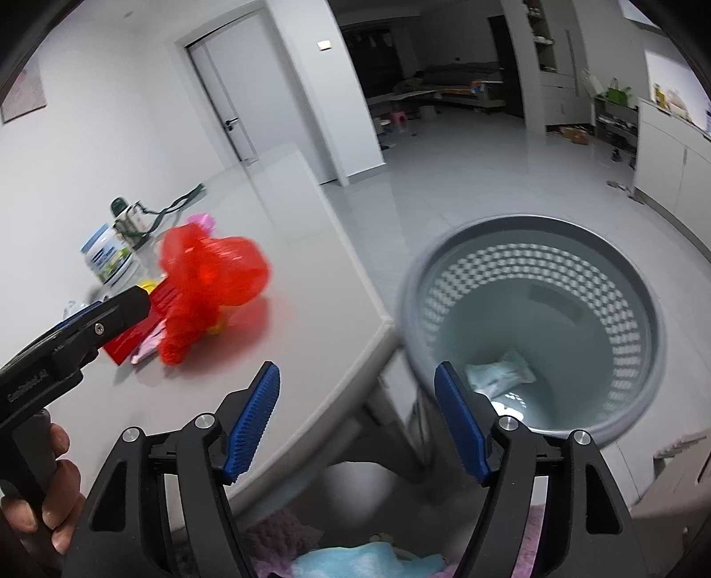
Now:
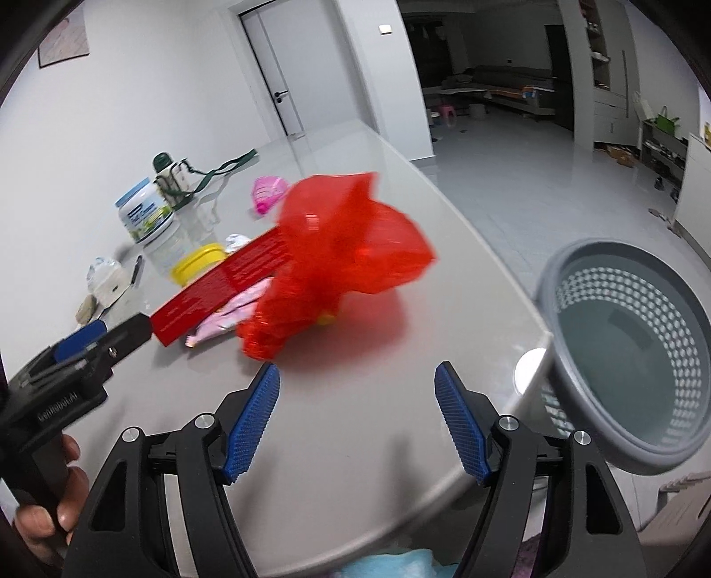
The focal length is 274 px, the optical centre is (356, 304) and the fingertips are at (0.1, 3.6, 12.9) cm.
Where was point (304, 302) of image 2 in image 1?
[191, 318]
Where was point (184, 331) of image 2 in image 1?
[129, 352]
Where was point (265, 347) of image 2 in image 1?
[173, 355]
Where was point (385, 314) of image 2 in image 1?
[256, 320]
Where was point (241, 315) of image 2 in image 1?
[164, 334]
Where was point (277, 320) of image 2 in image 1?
[176, 333]
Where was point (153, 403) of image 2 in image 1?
[118, 412]
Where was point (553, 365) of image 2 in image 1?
[400, 348]
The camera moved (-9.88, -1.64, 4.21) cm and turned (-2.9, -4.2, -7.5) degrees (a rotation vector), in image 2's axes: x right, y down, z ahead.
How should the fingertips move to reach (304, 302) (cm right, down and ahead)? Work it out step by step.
Match in image 1: (191, 318)
Lens distortion: too large to triangulate
Depth ≈ 18.8 cm
Right of the camera = (x - centre x) * depth / focal length = (304 - 356) * 18.8 / 274 = -3.6 cm
Down from the camera = (y - centre y) * depth / focal length = (302 - 304) * 18.8 / 274 = -0.1 cm
Offset = (right, down, depth) - fingertips = (-3.6, -0.1, 18.8) - (0.1, 3.6, 12.9) = (-3.7, -3.7, 5.9) cm
Between the fingers? no
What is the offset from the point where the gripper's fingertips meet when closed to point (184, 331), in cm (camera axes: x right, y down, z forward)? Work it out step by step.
Match in image 1: (129, 352)
Lens distortion: too large to triangulate
Depth ≈ 23.5 cm
Right of the camera ≈ -17.3 cm
Down from the camera ≈ 2.8 cm
Offset = (right, down, depth) - fingertips = (-17.3, 2.8, 23.5) - (0.1, 3.6, 12.9) = (-17.4, -0.8, 10.6) cm
Between the fingers? no
